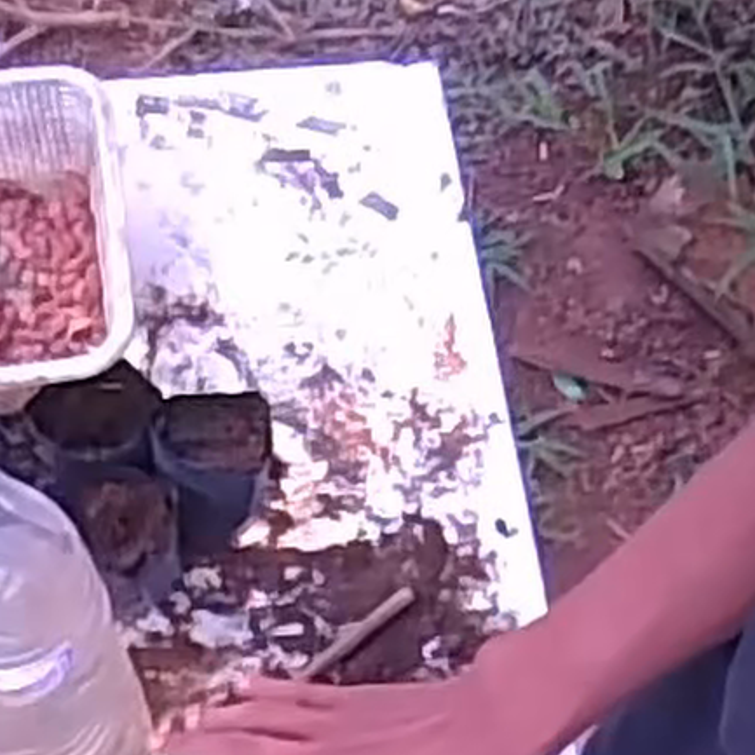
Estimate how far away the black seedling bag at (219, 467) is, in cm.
76.0
